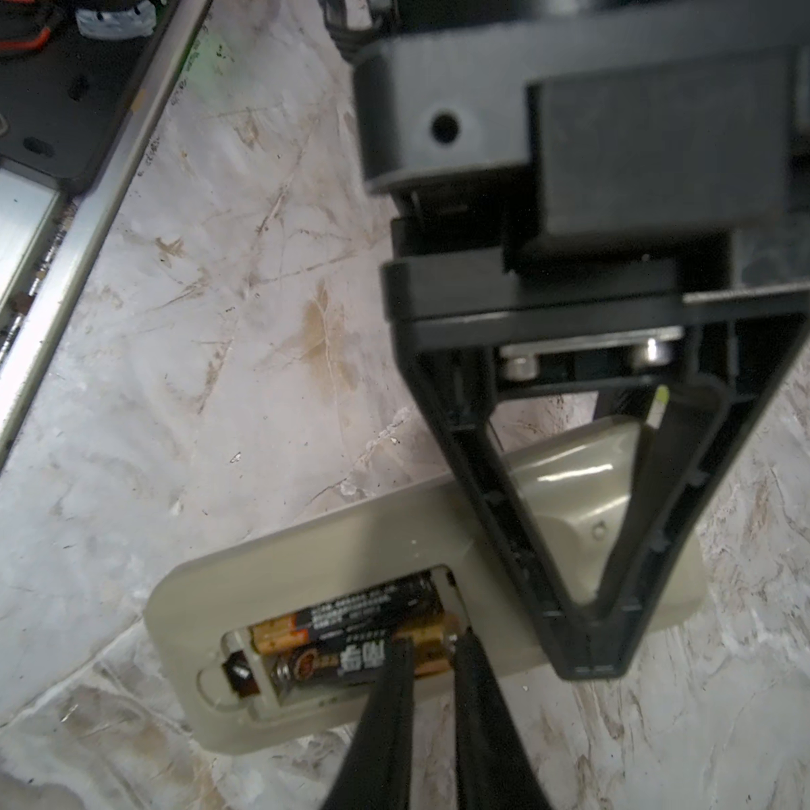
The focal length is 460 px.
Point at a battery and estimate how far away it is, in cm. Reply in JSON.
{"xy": [398, 600], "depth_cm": 10.4}
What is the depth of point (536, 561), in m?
0.093
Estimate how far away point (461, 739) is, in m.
0.074
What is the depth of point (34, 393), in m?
0.185
